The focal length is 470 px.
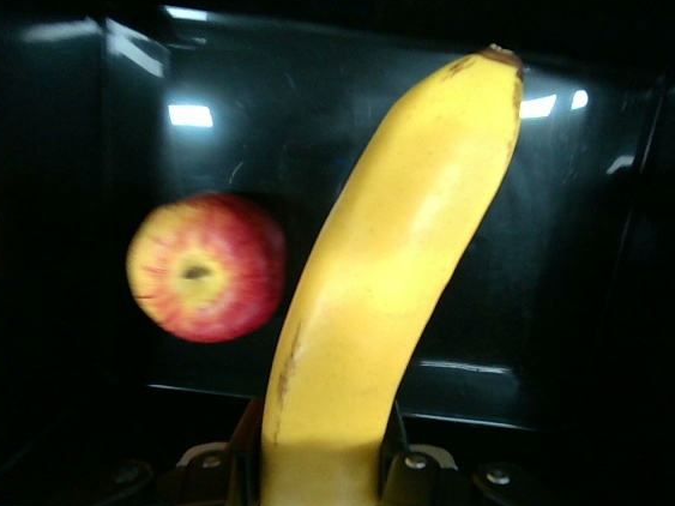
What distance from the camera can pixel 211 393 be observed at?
0.962 feet

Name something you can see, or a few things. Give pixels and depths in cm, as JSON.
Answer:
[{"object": "banana", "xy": [373, 296], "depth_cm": 12.1}]

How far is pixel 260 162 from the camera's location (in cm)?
26.1

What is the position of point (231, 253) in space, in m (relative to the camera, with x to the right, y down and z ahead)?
(-0.046, 0.000, 0.203)

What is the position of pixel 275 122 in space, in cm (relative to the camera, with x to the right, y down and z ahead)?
(-3.4, -7.1, 25.6)

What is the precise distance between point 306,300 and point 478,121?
0.064m

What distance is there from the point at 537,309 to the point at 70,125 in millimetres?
272

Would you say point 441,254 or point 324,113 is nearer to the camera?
point 441,254

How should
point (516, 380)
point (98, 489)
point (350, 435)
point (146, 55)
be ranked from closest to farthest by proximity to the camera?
point (98, 489), point (350, 435), point (146, 55), point (516, 380)

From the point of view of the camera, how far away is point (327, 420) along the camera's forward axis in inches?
4.95

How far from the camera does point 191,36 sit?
0.248 meters

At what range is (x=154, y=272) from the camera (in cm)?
20.6

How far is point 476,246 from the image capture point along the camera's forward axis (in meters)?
0.268

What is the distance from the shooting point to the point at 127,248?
274 mm

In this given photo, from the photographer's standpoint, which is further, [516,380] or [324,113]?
[516,380]

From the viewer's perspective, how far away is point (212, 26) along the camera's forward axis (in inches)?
9.72

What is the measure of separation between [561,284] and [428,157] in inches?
7.61

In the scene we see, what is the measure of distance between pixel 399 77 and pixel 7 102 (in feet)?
0.585
